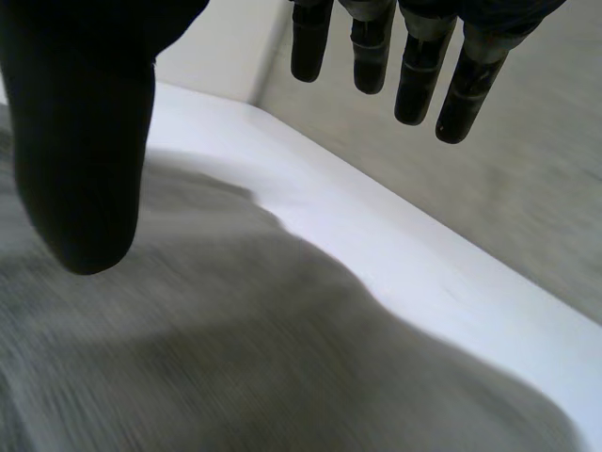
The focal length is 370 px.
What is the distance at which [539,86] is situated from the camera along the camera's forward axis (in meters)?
0.536

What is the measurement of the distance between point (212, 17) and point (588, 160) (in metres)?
0.707

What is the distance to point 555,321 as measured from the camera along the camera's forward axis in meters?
0.468

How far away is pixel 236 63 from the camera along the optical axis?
2.773 ft

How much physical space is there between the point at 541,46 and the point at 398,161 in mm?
269

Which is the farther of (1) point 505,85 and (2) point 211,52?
(2) point 211,52

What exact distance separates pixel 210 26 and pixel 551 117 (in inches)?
25.31

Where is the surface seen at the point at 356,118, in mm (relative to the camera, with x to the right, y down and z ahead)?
(117, -211, 747)

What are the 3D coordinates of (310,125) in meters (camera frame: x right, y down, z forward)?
(0.029, -0.216, 0.826)

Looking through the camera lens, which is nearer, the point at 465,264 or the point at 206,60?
the point at 465,264

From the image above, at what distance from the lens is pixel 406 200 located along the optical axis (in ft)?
2.225

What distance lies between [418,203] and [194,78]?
1.754 feet

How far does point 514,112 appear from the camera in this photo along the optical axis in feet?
1.832

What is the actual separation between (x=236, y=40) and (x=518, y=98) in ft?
1.889

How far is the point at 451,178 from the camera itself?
625mm

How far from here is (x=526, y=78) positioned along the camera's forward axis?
1.792ft

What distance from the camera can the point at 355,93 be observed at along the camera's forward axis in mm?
746

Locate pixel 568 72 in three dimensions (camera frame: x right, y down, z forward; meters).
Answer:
(0.378, -0.211, 0.512)

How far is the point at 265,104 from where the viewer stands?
91.7 cm

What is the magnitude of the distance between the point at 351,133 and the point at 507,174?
1.001 ft
